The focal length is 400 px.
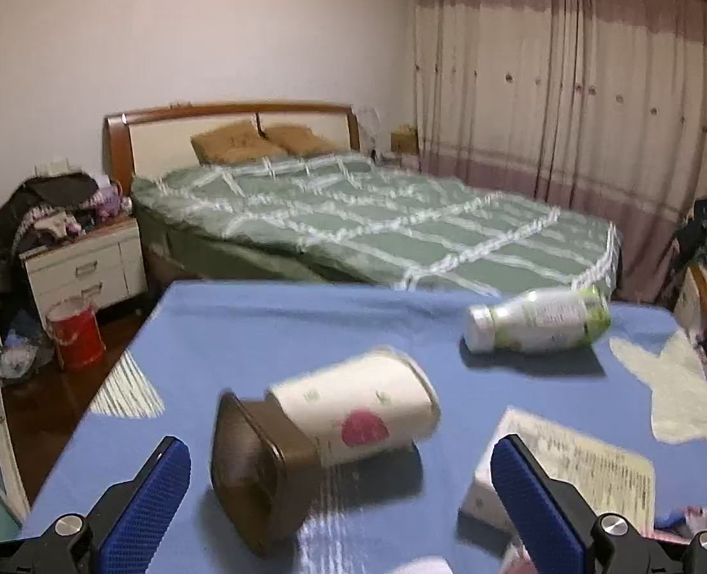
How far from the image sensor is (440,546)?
0.177 meters

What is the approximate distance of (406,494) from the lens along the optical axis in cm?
21.0

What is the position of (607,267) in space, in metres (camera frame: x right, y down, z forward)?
(0.905, -0.095, 1.210)

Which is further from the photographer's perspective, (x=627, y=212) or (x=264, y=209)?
(x=627, y=212)

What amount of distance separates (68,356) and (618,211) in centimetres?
345.7

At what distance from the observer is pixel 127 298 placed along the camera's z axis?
1.725 metres

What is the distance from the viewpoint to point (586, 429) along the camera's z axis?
0.264m

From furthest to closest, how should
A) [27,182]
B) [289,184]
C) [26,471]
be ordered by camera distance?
[289,184]
[27,182]
[26,471]

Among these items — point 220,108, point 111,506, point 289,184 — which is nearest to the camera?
point 111,506

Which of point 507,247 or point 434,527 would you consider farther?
point 507,247

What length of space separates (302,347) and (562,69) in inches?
125.51

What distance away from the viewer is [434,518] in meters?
0.194

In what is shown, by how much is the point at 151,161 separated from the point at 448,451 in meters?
2.227

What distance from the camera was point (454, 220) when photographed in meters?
1.545

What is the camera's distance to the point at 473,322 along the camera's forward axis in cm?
34.5

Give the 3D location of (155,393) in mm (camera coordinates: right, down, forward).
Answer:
(-152, 79, 269)

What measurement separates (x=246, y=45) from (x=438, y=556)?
277.7 cm

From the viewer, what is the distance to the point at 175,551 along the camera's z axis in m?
0.158

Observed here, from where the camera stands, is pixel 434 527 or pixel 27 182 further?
pixel 27 182

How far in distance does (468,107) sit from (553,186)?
964 mm

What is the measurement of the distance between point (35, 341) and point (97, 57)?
1.510m

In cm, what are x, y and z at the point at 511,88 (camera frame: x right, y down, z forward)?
(126.7, -162.9, 273.9)

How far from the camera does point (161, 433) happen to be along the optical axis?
235 millimetres
